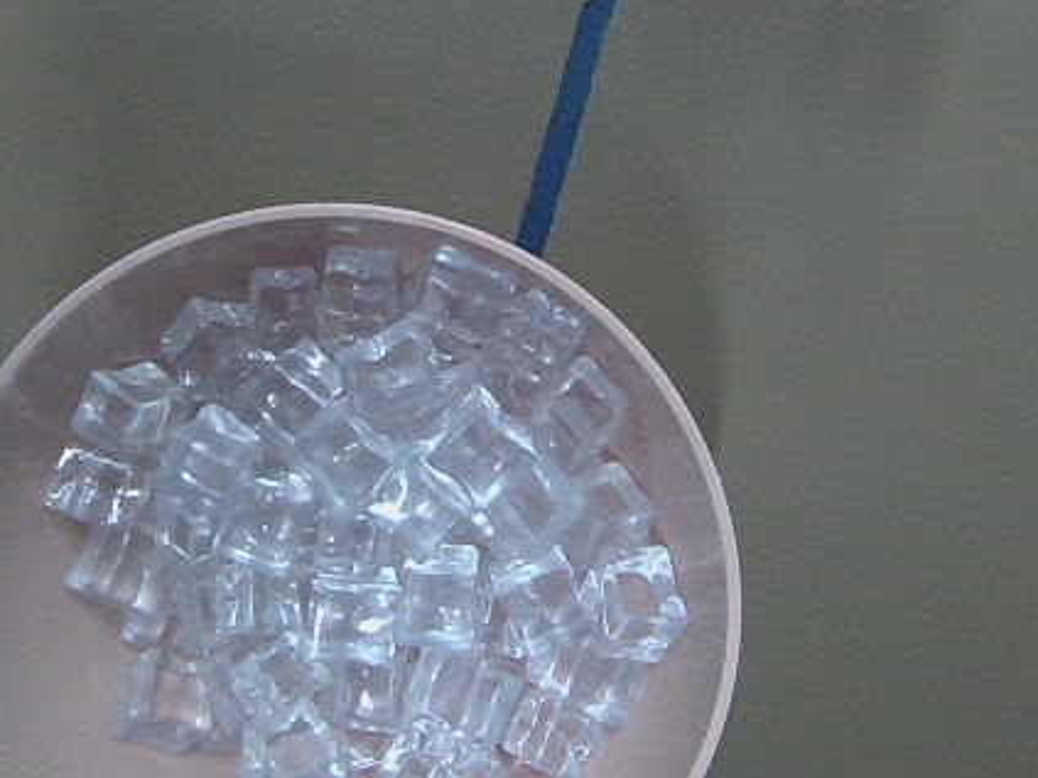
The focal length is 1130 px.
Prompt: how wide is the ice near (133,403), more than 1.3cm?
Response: yes

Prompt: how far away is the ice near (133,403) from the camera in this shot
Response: 33cm

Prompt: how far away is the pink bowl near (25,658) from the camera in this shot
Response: 31cm

